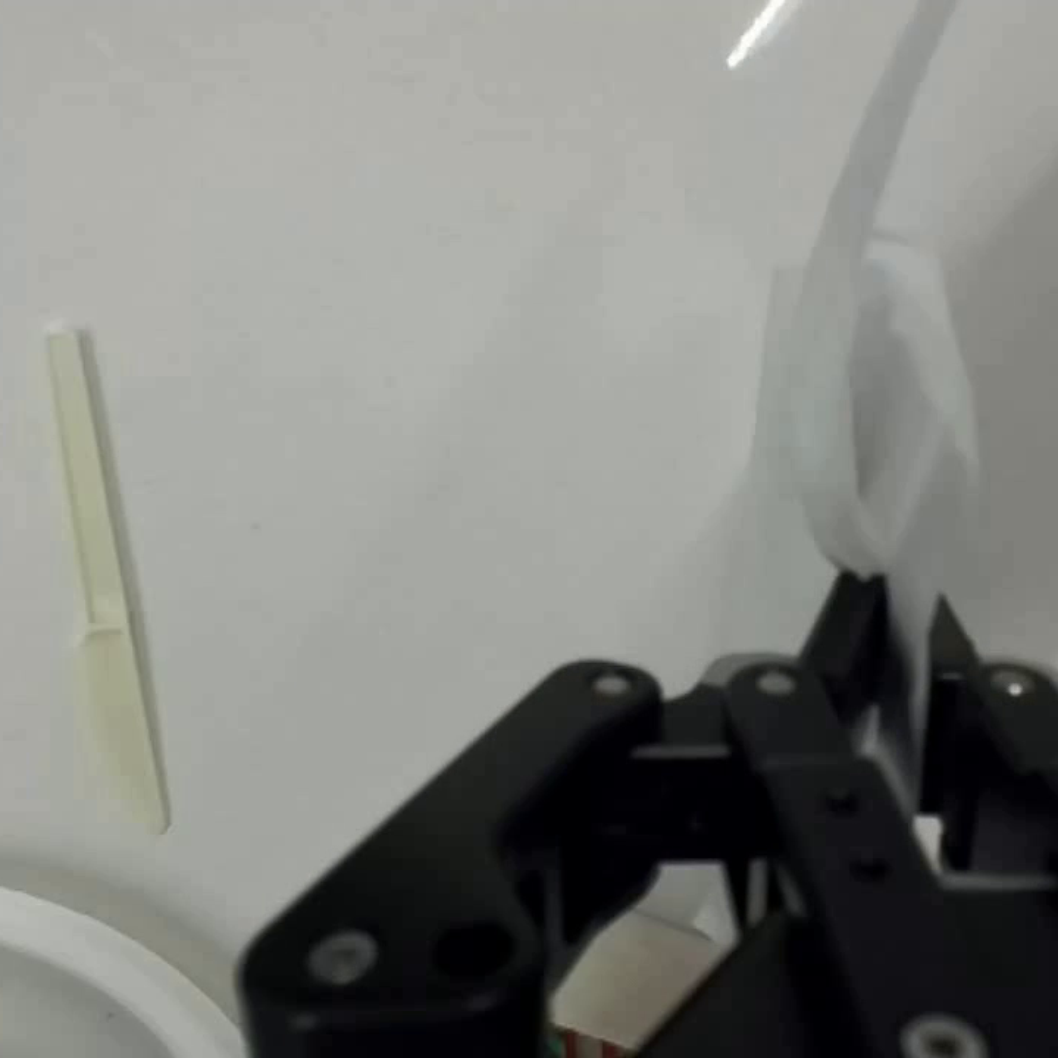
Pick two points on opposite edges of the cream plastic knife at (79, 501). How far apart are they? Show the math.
True size ≈ 14.0 cm
Edges: (51, 331), (132, 810)
Size in the image = sqrt((132 - 51)^2 + (810 - 331)^2) = 486 px
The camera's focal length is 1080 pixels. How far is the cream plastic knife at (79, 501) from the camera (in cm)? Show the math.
Distance = focal length * true size / size in the image = 1080 * 14.0 / 486 = 31.1 cm
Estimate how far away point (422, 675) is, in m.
0.324
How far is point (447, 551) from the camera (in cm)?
31.5
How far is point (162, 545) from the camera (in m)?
0.302
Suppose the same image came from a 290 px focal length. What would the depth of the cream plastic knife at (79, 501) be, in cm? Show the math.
Distance = focal length * true size / size in the image = 290 * 14.0 / 486 = 8.4 cm
